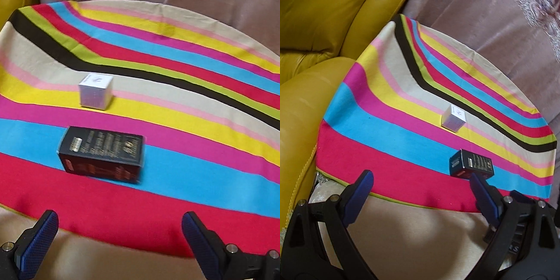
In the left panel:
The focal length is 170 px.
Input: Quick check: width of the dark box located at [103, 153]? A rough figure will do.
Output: 5 cm
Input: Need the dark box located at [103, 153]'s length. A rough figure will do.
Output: 8 cm
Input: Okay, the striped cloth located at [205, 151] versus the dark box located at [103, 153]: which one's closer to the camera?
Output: The dark box
